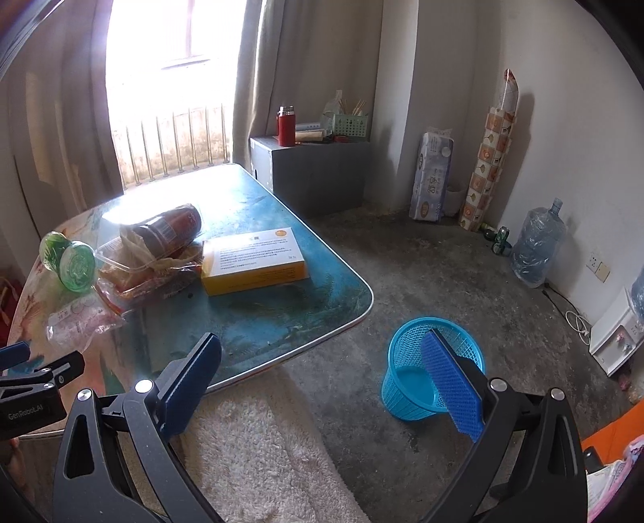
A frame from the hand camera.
Farther one, the surface at (244, 62) or the pale shaggy rug at (258, 455)?
The surface at (244, 62)

please estimate depth for the surface at (168, 102)
No need to be exact.
149 centimeters

Find the depth of the surface at (318, 380). No need to be exact.
66 centimeters

How far away does the surface at (447, 184) sit from the point where this was shot? No need to be exact.
130 centimeters

Depth of the surface at (256, 443) from the viewer? No need to be exact.
17 centimeters

Give an estimate of the distance between the pale shaggy rug at (258, 455) and the surface at (244, 62). No need to be exact.
145 centimeters

